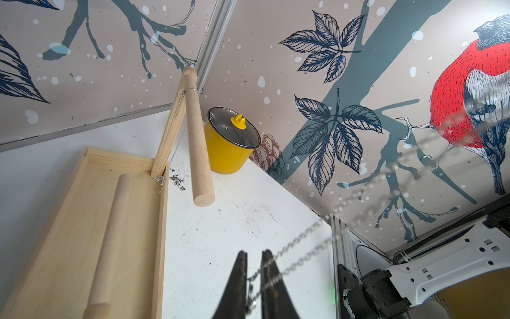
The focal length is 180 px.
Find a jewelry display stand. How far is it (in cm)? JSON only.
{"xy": [69, 215], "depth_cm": 28.8}
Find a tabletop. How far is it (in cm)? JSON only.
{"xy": [206, 249], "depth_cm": 36.9}
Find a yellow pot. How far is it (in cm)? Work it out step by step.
Position in the image: (226, 154)
Opposite edges: (228, 109), (238, 170)
Size in the image = √((238 − 228)² + (170 − 109)²) = 62 px
Real size ≈ 18.0 cm
Depth = focal length × real size ÷ size in the image = 180 × 18.0 ÷ 62 = 52.3 cm
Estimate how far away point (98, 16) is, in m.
0.342
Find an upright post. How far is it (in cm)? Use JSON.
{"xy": [168, 133], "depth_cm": 34.9}
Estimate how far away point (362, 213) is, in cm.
68.5
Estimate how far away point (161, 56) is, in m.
0.522
